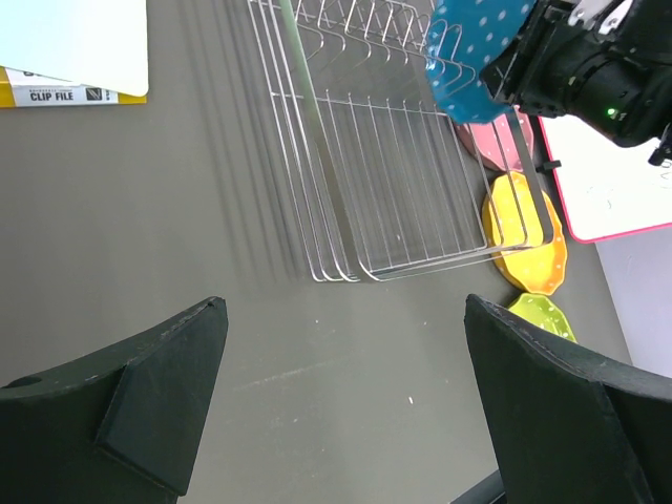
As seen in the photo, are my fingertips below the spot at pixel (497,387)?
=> no
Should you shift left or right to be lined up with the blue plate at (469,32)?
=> right
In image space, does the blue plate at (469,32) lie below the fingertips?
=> no
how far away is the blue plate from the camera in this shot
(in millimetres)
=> around 415mm
